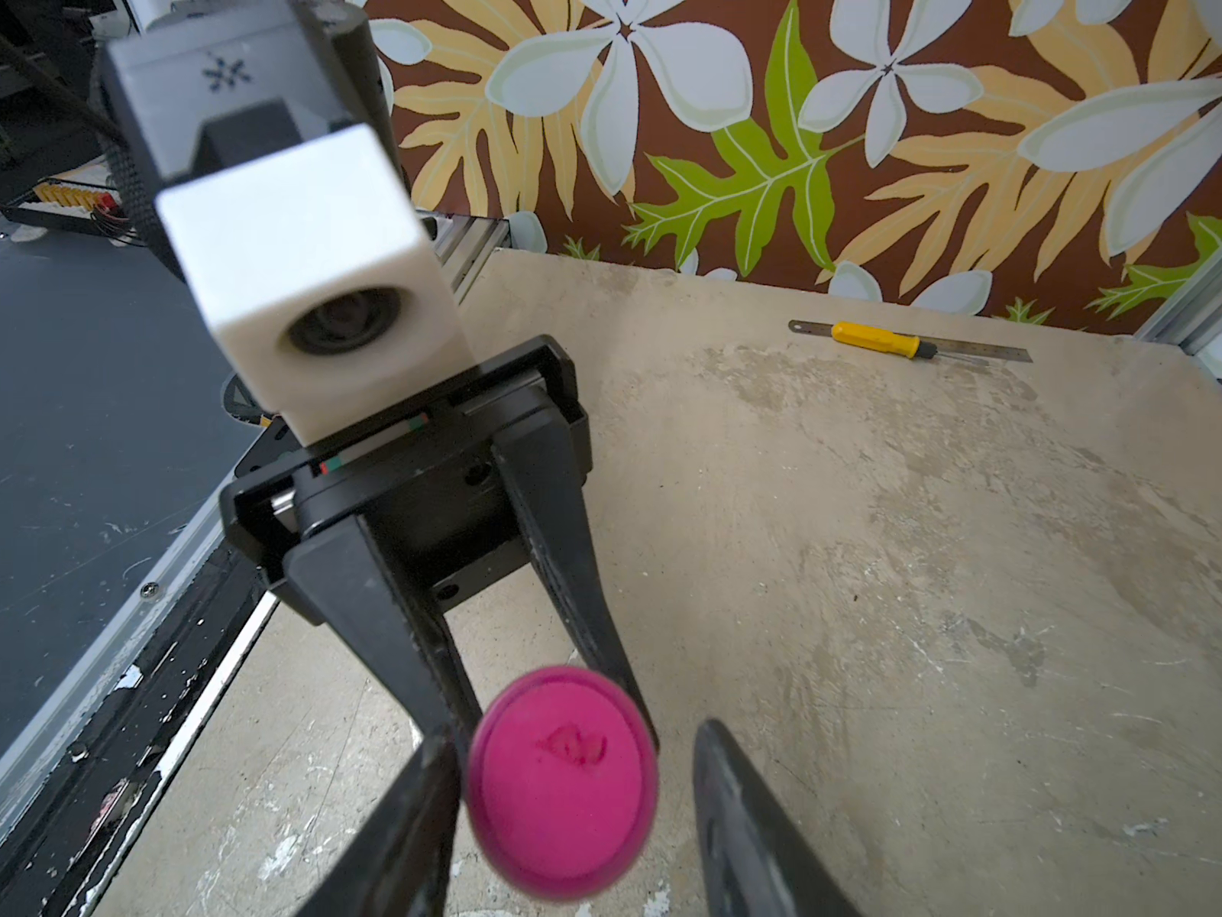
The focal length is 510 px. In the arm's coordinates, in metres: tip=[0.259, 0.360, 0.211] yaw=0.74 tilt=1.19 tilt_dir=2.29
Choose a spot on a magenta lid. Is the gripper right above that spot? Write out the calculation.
Magenta lid: pixel (564, 781)
Spot straight below the gripper: (575, 751)
Error right in the picture ≈ -0.003 m
Error up in the picture ≈ -0.006 m
Picture right, in the arm's axes = (cos(yaw), sin(yaw)) = (cos(0.74), sin(0.74)) = (0.738, 0.674)
Picture up, in the arm's axes = (-sin(yaw), cos(yaw)) = (-0.674, 0.738)
Move = error right × picture right + error up × picture up = -0.003 × (0.738, 0.674) + (-0.006) × (-0.674, 0.738) = (0.002, -0.006) m
Goal = tip + move = (0.259, 0.360) + (0.002, -0.006) = (0.261, 0.354) m
Distance to move = √(0.002² + (-0.006)²) = 0.006 m
Lined up (within 0.02 m)? 0.006 < 0.02, so yes
